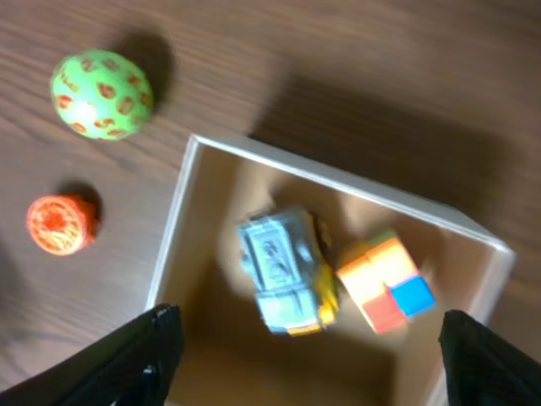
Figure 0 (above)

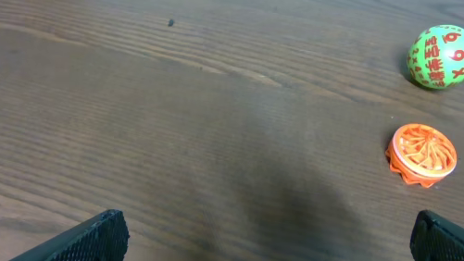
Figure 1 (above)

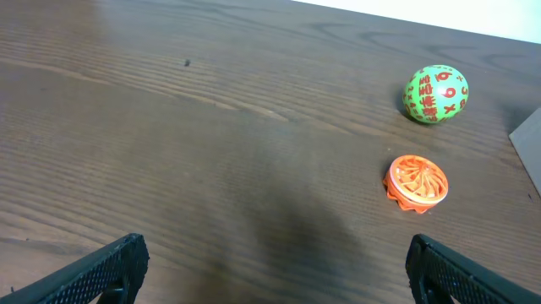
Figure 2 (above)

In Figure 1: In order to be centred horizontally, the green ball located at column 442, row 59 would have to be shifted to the left.
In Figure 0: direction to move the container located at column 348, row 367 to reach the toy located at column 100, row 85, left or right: left
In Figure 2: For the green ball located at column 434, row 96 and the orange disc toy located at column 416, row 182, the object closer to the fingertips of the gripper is the orange disc toy.
